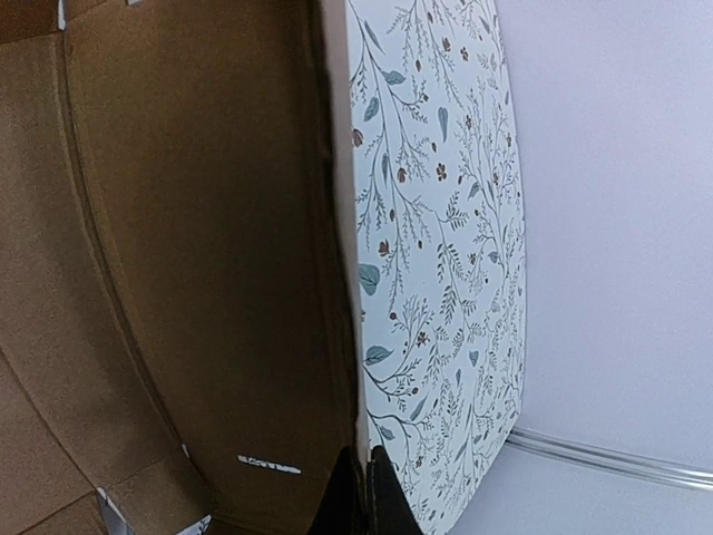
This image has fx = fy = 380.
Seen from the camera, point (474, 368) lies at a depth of 41.7 centimetres.
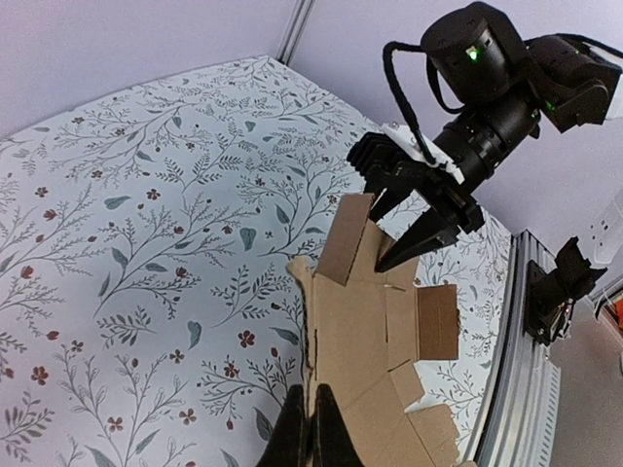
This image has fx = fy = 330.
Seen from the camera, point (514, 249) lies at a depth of 62.2 centimetres.
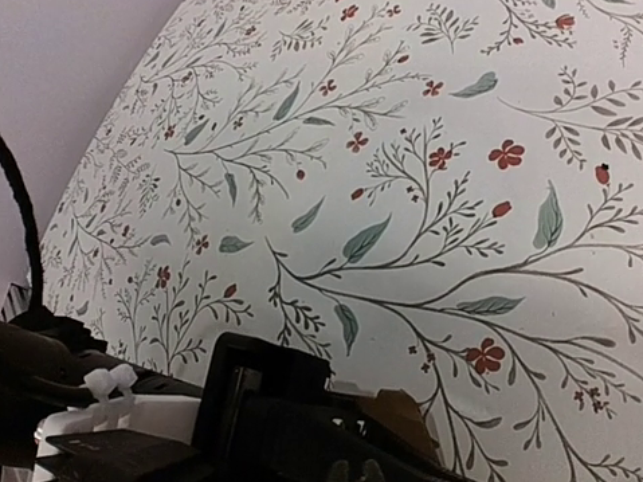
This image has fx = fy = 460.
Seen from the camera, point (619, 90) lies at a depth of 17.8 centimetres.
